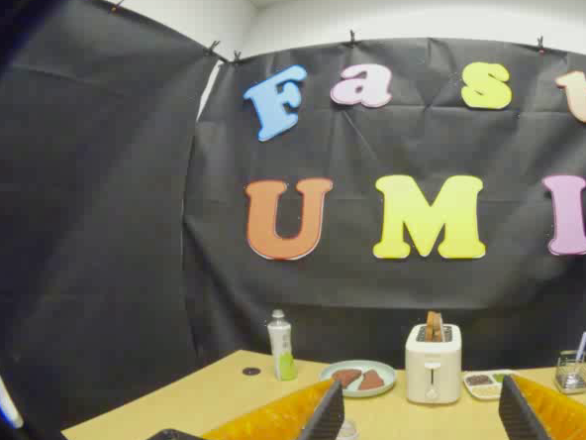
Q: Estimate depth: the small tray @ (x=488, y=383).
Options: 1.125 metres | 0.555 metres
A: 0.555 metres
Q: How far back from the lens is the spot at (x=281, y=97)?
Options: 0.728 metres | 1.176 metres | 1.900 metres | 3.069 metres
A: 1.176 metres
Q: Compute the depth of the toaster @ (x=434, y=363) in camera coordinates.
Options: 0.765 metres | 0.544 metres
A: 0.544 metres
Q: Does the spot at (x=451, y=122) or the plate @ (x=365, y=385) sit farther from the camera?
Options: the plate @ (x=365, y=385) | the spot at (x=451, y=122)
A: the spot at (x=451, y=122)
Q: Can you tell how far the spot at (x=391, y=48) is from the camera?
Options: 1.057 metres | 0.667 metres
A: 1.057 metres
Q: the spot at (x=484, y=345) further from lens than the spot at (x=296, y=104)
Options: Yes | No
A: No
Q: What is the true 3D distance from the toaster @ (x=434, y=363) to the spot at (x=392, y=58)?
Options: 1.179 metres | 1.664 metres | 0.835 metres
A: 1.179 metres
